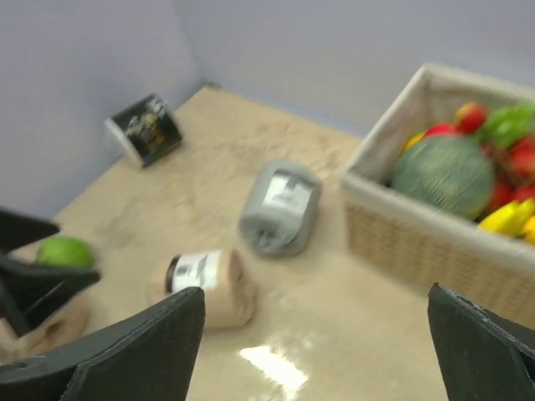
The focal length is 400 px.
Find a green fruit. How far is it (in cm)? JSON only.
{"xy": [445, 172], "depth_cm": 43.8}
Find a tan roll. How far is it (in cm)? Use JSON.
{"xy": [217, 271], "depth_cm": 50.9}
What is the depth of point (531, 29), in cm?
47.8
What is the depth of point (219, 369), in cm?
54.8
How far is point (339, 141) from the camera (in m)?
0.767
